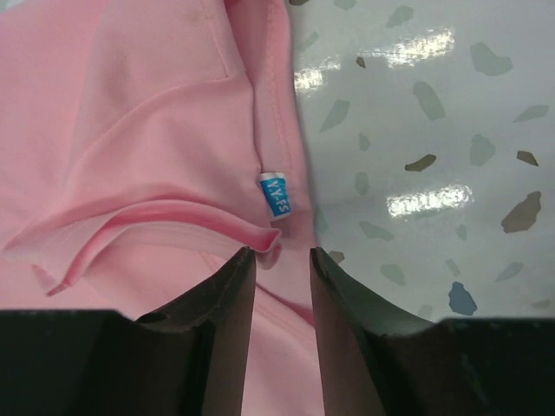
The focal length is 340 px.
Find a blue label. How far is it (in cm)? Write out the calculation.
Pixel: (275, 193)
Edges: (269, 172), (283, 216)
Size in the image = sqrt((283 - 269)**2 + (216 - 172)**2) = 46 px
Real size ~ 2.3 cm
Distance = focal length * real size / size in the image = 340 * 2.3 / 46 = 17.0 cm
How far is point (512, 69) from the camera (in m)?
0.141
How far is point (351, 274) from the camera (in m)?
0.187
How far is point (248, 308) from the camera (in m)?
0.130
